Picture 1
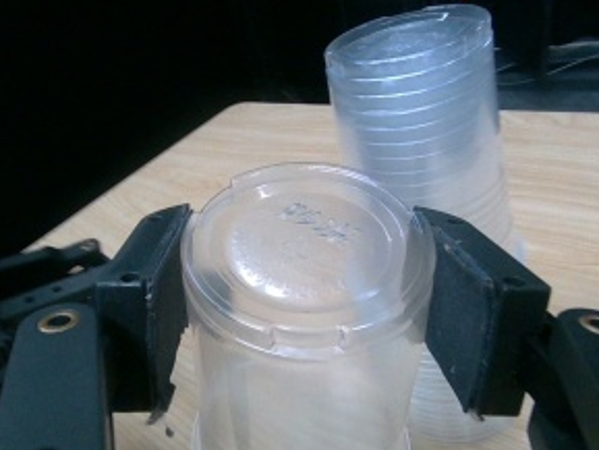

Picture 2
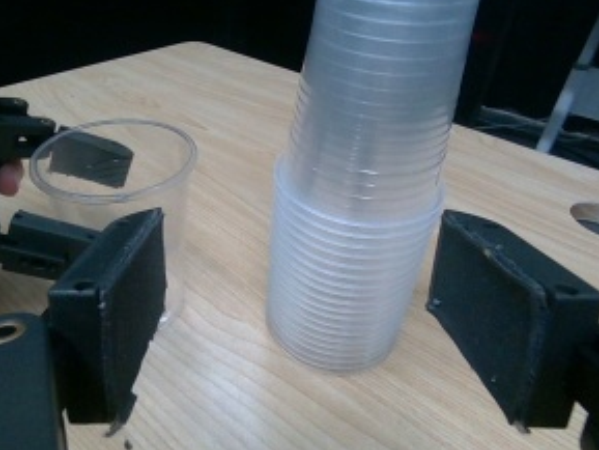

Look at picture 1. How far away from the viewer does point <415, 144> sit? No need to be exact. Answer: About 0.14 metres
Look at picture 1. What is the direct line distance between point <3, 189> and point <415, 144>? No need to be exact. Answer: About 0.94 metres
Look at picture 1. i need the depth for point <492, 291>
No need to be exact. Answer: About 0.07 metres
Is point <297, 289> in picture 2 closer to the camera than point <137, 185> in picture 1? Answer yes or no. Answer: Yes
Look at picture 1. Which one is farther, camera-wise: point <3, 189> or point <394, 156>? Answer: Point <3, 189>
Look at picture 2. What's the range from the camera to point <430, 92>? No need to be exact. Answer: About 0.15 metres
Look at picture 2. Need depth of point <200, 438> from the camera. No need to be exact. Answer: About 0.19 metres
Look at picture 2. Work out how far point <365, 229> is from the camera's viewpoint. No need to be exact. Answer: About 0.17 metres
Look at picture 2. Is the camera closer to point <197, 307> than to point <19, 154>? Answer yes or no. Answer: No
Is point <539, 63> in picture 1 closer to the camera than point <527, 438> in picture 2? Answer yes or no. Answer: No
